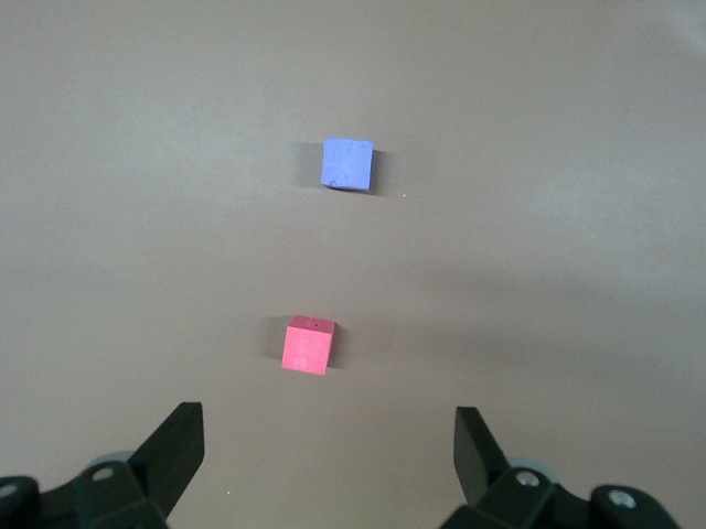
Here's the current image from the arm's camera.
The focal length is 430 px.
What is the current distance between the fingertips and the purple-blue cube near (x=348, y=164)? Measure in inches. Leave out the unit.
=> 16.5
How far should I advance the hand so its fingertips are level with the red-pink cube near (x=307, y=346)? Measure in inches. Leave out the unit.
=> 15.8
Sideways distance, fingertips to the red-pink cube near (x=307, y=346)? Measure in inches. Leave out the unit. Positive means left.
=> 2.2
